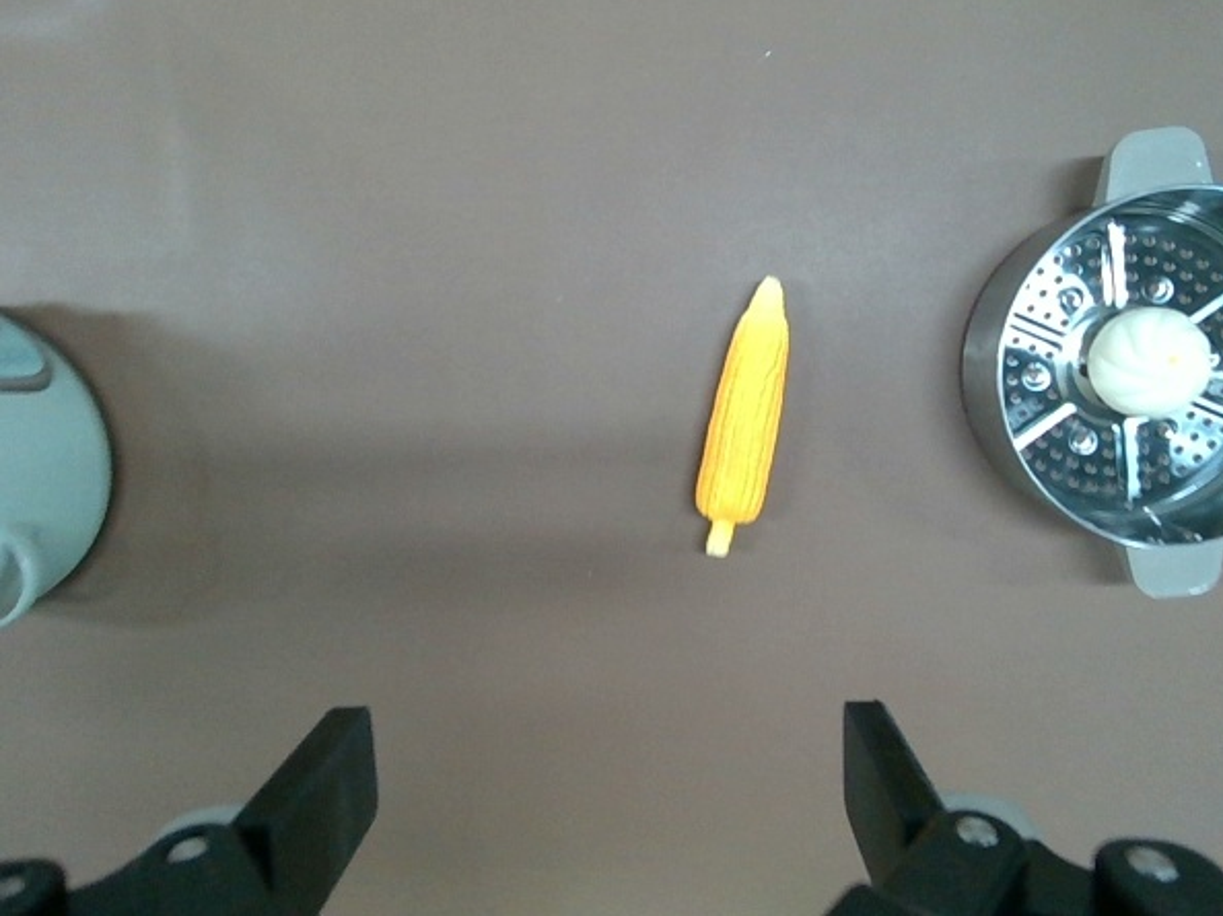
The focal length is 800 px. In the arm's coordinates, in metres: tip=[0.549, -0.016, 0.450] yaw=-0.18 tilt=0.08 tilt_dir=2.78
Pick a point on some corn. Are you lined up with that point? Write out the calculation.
Corn: at (738, 441)
Spot straight below the gripper: (691, 442)
Gap right in the picture: about 0.036 m
Gap up in the picture: about 0.005 m
Picture right, in the arm's axes = (cos(yaw), sin(yaw)) = (cos(-0.18), sin(-0.18)) = (0.984, -0.179)
Picture up, in the arm's axes = (-sin(yaw), cos(yaw)) = (0.179, 0.984)
Move = gap right * picture right + gap up * picture up = 0.036 * (0.984, -0.179) + 0.005 * (0.179, 0.984) = (0.036, -0.002) m
Target = tip + move = (0.549, -0.016) + (0.036, -0.002) = (0.585, -0.018) m
Length of the move = sqrt(0.036^2 + (-0.002)^2) = 0.036 m
Lined up (within 0.02 m)? 0.036 >= 0.02, so no
